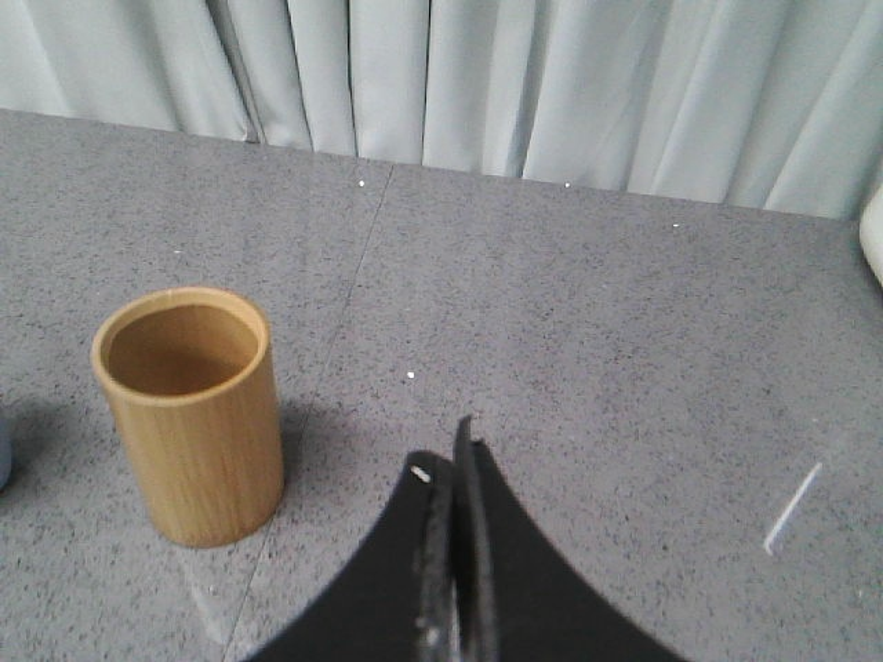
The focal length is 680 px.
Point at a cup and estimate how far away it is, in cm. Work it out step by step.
Position in the image: (182, 362)
Endpoints: (174, 288), (201, 546)
Size in the image = sqrt((201 - 174)^2 + (546 - 288)^2) = 259 px
Actual size ≈ 14.7 cm
Distance from the camera = focal length * actual size / size in the image = 680 * 14.7 / 259 = 38.6 cm
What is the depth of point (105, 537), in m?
0.392
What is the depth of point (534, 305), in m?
0.578
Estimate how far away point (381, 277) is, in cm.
58.7
